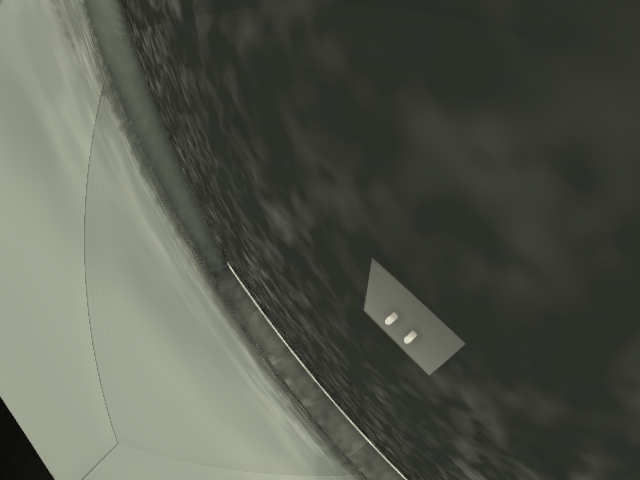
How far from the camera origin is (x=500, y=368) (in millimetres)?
130

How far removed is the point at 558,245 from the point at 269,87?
0.583ft

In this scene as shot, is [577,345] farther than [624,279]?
Yes

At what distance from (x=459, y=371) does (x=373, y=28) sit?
7.59 inches

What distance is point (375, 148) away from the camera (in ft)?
0.423

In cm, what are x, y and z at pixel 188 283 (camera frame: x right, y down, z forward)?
(-6.8, 2.2, 14.4)

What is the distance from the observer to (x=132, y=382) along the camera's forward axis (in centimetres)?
2.5

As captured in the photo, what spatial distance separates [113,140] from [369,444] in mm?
1225

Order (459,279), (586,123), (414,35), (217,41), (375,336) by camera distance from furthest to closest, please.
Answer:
(375,336) > (217,41) > (459,279) > (414,35) > (586,123)

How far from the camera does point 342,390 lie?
649mm

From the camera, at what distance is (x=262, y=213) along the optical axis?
0.353m

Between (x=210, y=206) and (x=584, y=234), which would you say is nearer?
(x=584, y=234)

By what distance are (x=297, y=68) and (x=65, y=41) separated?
114 millimetres

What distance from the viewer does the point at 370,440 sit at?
0.877 metres

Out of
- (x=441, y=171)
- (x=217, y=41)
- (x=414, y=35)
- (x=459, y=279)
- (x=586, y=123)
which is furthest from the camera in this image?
(x=217, y=41)

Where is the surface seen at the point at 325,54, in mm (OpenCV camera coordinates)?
(2, -83, 117)

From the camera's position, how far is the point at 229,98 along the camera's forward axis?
0.791 ft

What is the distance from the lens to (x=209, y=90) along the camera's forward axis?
0.904 ft

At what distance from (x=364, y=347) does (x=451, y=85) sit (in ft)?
0.921

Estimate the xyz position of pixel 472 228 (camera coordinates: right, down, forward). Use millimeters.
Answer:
(59, -4, 106)

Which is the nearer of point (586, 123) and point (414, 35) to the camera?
point (586, 123)

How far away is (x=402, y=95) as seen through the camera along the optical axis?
9.9 cm

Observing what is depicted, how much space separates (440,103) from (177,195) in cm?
113.7
